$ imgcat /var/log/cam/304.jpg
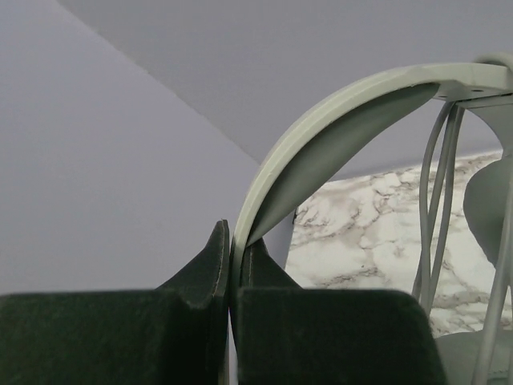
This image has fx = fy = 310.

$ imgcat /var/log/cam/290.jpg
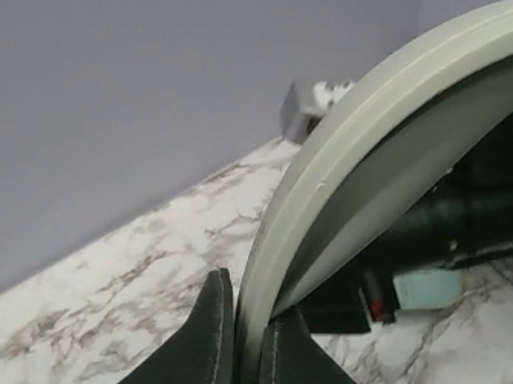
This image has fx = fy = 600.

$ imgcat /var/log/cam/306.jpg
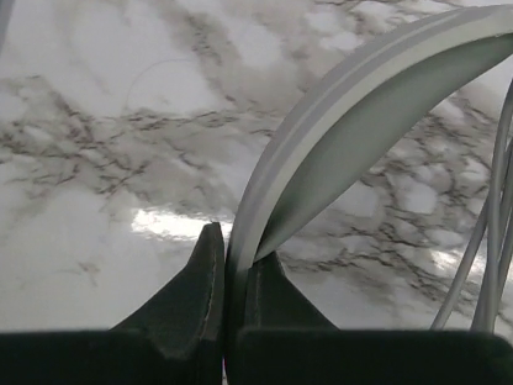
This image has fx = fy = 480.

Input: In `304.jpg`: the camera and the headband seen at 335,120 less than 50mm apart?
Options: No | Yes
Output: No
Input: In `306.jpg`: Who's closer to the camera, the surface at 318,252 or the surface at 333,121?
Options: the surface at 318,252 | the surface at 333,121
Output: the surface at 333,121
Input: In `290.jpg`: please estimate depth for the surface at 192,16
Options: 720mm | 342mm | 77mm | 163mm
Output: 720mm
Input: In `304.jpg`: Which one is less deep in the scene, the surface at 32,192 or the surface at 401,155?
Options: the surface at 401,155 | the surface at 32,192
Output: the surface at 32,192
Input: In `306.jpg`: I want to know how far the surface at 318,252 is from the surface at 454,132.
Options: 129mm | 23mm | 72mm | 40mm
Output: 129mm
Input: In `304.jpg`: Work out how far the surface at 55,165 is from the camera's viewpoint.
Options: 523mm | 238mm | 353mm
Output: 353mm
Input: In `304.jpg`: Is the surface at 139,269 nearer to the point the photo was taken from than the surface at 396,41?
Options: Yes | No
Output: No
